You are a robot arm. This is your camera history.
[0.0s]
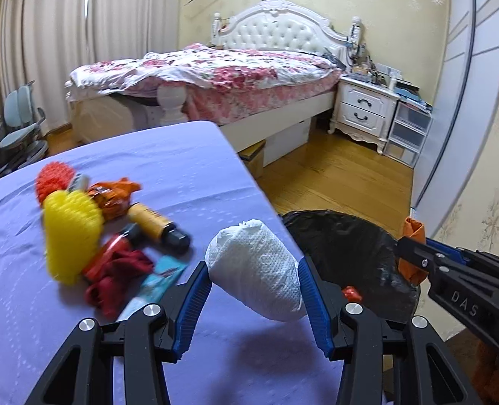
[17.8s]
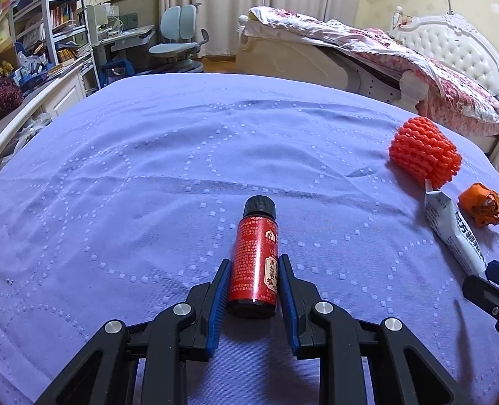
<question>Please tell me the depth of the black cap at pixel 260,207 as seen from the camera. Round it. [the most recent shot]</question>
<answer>The z-distance from the camera to the black cap at pixel 260,207 is 13 cm.</answer>
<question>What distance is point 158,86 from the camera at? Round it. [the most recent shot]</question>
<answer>Point 158,86 appears at a camera distance of 32 cm.</answer>
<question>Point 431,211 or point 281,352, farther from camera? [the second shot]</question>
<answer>Of point 431,211 and point 281,352, the one with the larger depth is point 431,211.</answer>
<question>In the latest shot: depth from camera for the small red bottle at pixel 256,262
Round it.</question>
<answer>Along the camera's viewing axis, the small red bottle at pixel 256,262 is 11 cm out.</answer>
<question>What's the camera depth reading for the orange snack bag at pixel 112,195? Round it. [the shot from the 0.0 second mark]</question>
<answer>Relative to the camera, the orange snack bag at pixel 112,195 sits at a depth of 20 cm.</answer>
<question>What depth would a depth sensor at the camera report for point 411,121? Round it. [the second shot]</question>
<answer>From the lens, point 411,121 is about 17 cm away.</answer>
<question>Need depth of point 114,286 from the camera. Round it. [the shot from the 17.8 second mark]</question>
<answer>From where the picture was taken, point 114,286 is about 11 cm away.</answer>
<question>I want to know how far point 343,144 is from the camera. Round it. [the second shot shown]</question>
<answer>The estimated depth of point 343,144 from the camera is 22 cm.</answer>
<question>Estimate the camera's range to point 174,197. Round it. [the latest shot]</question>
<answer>Along the camera's viewing axis, point 174,197 is 16 cm out.</answer>
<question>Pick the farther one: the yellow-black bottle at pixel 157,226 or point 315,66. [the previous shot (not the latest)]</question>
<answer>Between the yellow-black bottle at pixel 157,226 and point 315,66, the one lying at greater depth is point 315,66.</answer>
